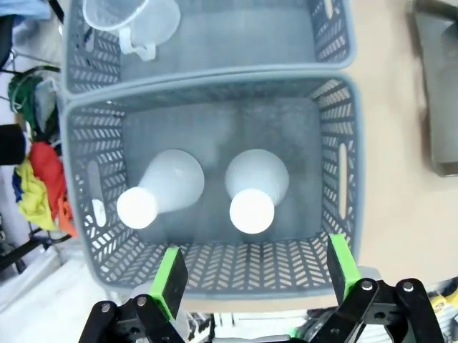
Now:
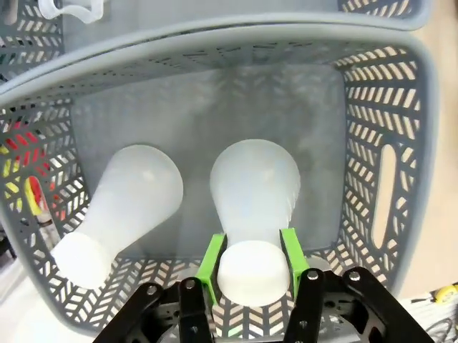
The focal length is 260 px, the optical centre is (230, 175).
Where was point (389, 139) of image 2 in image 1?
[342, 139]
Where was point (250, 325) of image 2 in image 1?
[250, 280]
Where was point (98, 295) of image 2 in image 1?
[127, 264]
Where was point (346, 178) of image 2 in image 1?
[323, 178]
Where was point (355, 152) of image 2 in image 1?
[326, 157]
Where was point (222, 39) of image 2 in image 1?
[238, 78]
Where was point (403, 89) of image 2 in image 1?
[345, 105]
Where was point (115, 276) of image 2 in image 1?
[142, 253]
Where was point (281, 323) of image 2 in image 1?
[273, 279]
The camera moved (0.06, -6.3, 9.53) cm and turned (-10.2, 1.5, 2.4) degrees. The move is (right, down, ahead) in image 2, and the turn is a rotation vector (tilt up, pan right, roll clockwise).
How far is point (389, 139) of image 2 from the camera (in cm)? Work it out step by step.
In image 1: (342, 139)
Lens distortion: too large to triangulate
Depth by eye ~ 15.5 cm
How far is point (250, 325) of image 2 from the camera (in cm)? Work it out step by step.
In image 1: (250, 280)
Lens distortion: too large to triangulate
Depth by eye ~ 19.8 cm
